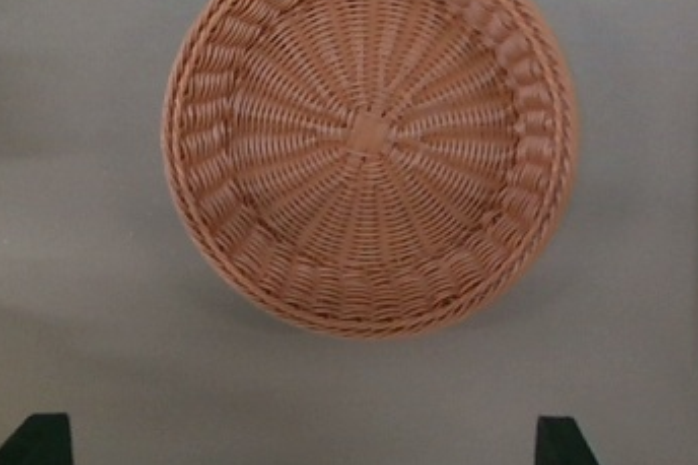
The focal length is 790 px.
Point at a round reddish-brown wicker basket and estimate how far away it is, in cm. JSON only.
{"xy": [374, 124], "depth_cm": 59.5}
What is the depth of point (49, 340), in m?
0.653
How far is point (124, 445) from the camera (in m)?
0.667
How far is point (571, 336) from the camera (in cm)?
63.2
